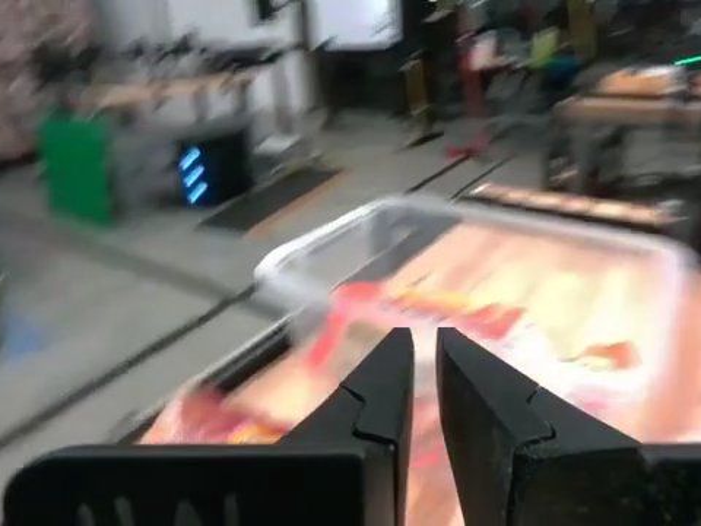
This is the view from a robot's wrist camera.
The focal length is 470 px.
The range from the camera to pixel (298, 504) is 3.6 centimetres.
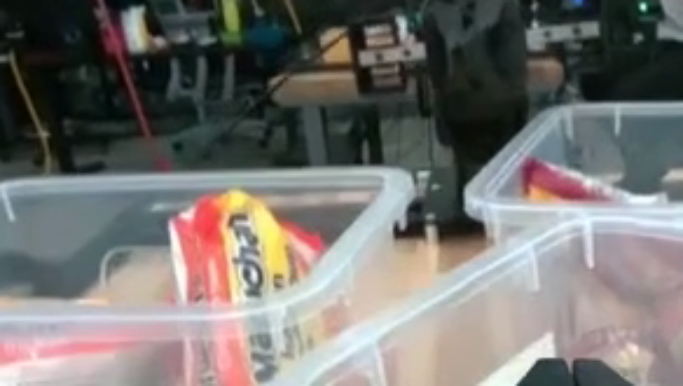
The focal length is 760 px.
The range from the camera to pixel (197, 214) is 33.8 centimetres.
